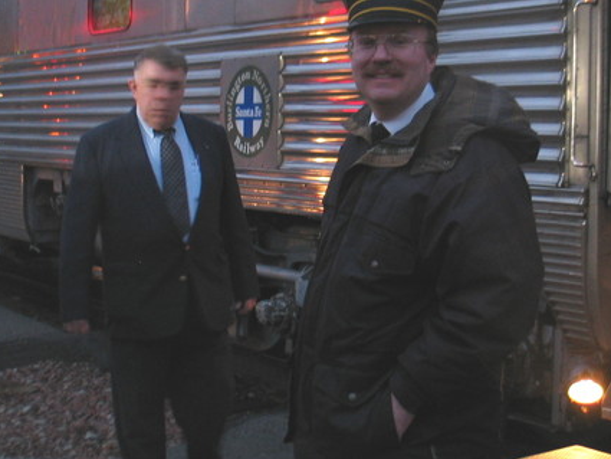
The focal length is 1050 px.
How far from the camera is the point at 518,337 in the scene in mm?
2021

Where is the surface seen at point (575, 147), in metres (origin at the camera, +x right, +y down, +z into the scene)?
(1.02, -0.31, 3.94)

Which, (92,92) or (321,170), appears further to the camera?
(92,92)

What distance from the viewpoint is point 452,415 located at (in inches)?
83.6

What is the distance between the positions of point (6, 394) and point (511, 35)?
3345 mm

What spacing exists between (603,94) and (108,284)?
1933 mm

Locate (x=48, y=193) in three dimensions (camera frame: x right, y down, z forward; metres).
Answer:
(-1.94, -0.27, 7.95)

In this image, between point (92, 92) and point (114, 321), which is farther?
point (92, 92)

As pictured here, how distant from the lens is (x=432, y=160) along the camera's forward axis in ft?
6.92

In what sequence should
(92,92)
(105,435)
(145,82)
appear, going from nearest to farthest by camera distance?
(145,82) < (105,435) < (92,92)

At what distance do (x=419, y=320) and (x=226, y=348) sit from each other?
1.92 meters

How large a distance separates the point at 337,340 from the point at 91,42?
207 inches

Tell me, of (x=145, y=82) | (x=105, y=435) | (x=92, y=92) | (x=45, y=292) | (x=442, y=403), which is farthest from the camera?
(x=45, y=292)

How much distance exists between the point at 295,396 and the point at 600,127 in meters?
2.03

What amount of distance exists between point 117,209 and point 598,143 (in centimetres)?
178

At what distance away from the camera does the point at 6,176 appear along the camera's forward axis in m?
8.26

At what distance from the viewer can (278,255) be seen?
591cm

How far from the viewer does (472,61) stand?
4330 millimetres

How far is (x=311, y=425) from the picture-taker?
2255 millimetres

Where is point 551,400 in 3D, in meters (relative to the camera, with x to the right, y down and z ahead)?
(0.97, 0.67, 4.21)

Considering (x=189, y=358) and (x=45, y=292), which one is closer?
(x=189, y=358)

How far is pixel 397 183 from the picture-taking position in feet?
7.01

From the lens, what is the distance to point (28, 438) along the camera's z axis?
198 inches
